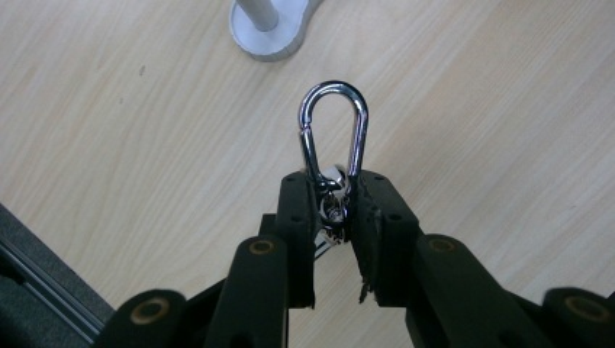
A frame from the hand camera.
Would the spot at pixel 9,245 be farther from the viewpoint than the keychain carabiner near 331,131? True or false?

true

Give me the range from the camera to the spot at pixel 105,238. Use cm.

28.5

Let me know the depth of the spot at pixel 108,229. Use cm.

28.4

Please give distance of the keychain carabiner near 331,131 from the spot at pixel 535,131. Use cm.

14.8

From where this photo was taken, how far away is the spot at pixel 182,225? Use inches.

10.7

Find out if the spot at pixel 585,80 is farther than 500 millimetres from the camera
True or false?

false

